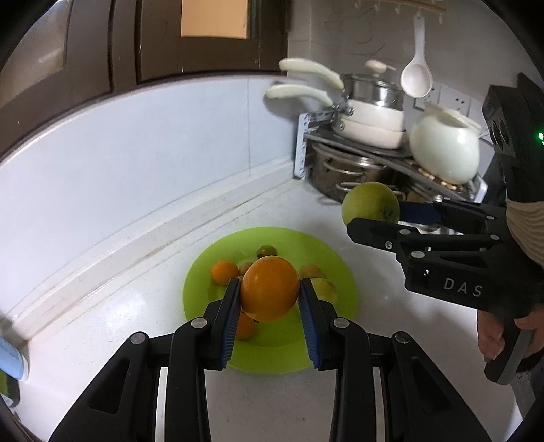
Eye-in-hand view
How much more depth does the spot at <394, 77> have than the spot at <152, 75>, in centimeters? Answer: approx. 7.0 centimeters
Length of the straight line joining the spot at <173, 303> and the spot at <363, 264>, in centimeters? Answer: approx. 28.6 centimeters
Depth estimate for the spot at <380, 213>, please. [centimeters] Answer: approx. 13.7 centimeters
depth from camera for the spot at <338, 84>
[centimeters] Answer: approx. 30.6 centimeters
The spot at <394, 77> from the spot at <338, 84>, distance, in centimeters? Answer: approx. 14.7 centimeters
